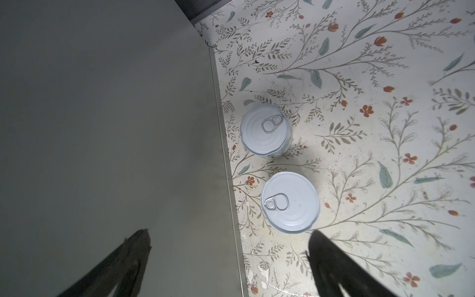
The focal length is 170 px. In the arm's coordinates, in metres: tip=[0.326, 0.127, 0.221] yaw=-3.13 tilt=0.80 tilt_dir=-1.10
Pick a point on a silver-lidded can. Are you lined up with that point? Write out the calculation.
Silver-lidded can: pixel (266, 131)
Spot straight below the gripper: (273, 208)
Offset right in the picture ≈ -0.004 m
Offset up in the picture ≈ 0.103 m
Picture right, in the arm's axes = (cos(yaw), sin(yaw)) = (cos(-3.13), sin(-3.13)) = (-1.000, -0.012)
Picture up, in the arm's axes = (-sin(yaw), cos(yaw)) = (0.012, -1.000)
Move = offset right * picture right + offset up * picture up = -0.004 * (-1.000, -0.012) + 0.103 * (0.012, -1.000) = (0.005, -0.103) m
Goal = tip + move = (0.326, 0.127) + (0.005, -0.103) = (0.331, 0.024) m
Distance to move = sqrt(0.005^2 + (-0.103)^2) = 0.103 m
Lined up (within 0.02 m)? 0.103 >= 0.02, so no
